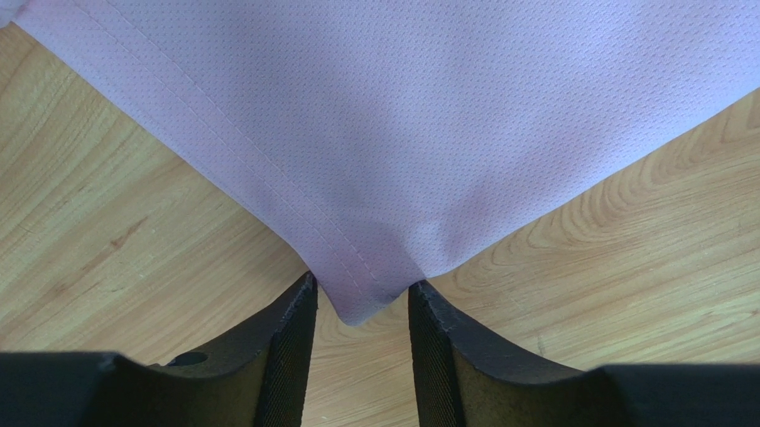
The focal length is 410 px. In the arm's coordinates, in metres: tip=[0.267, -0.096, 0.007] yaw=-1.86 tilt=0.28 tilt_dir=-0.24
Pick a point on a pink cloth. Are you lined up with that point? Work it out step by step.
Pink cloth: at (398, 123)
Where the gripper would land: (361, 281)
Error right in the image: about 0.011 m
Error up in the image: about 0.058 m
Image right, in the arm's axes = (cos(yaw), sin(yaw)) = (cos(-1.86), sin(-1.86)) = (-0.285, -0.958)
Image up, in the arm's axes = (-sin(yaw), cos(yaw)) = (0.958, -0.285)
Move = error right * image right + error up * image up = 0.011 * (-0.285, -0.958) + 0.058 * (0.958, -0.285) = (0.052, -0.027) m
Target = tip + move = (0.267, -0.096) + (0.052, -0.027) = (0.319, -0.123) m
Distance to move = sqrt(0.052^2 + (-0.027)^2) = 0.059 m
Lined up (within 0.02 m)? 0.059 >= 0.02, so no
